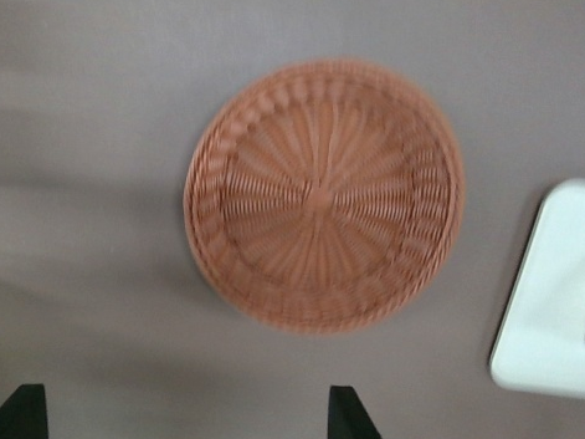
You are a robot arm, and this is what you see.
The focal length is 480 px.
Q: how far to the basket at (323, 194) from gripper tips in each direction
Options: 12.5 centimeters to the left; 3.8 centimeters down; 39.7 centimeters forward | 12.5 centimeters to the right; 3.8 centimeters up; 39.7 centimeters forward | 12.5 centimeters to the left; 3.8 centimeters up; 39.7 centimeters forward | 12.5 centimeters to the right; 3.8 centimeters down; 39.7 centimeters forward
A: 12.5 centimeters to the right; 3.8 centimeters up; 39.7 centimeters forward
